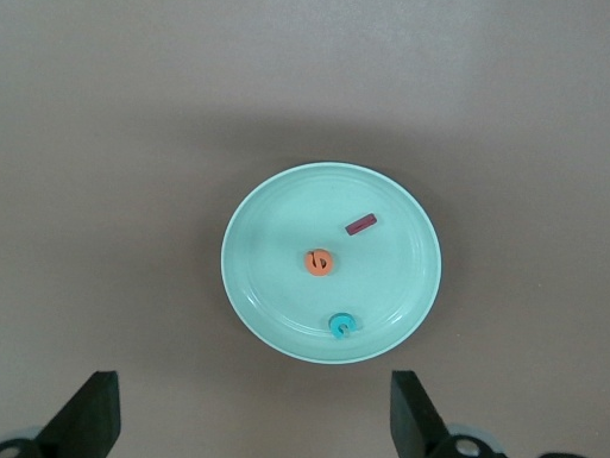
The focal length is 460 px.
Aiming the tool tip at the dark red bar near (370, 219) without moving forward requires 9 centimeters right and 3 centimeters up.
Looking down the gripper's axis, the fingertips are behind the dark red bar near (370, 219) by 26 centimeters.
